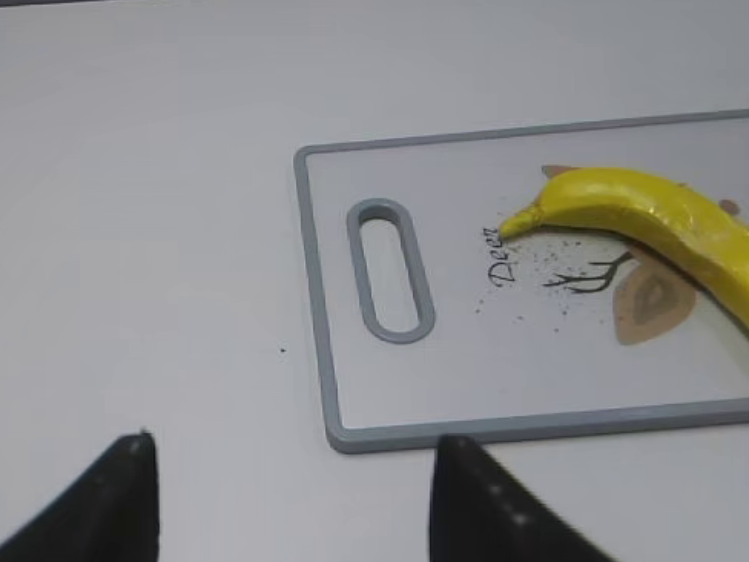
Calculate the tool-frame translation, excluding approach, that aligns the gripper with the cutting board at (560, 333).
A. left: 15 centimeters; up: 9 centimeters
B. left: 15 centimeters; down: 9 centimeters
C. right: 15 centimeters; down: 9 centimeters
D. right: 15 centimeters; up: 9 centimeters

C

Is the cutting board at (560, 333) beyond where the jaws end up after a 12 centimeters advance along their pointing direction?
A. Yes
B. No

A

